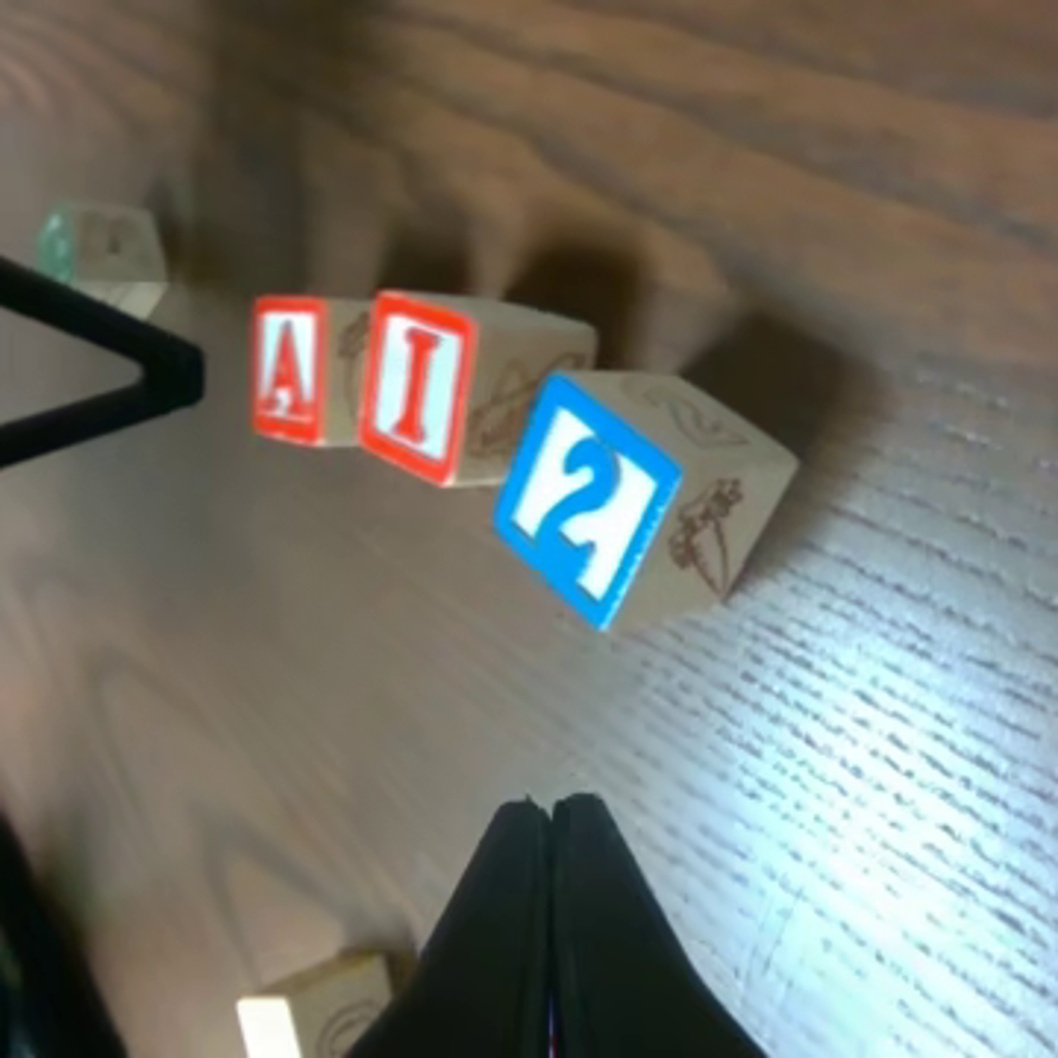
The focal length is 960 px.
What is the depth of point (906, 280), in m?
0.13
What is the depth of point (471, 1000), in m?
0.06
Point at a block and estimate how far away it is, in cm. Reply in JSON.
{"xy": [648, 483], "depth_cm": 13.2}
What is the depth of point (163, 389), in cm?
23.8
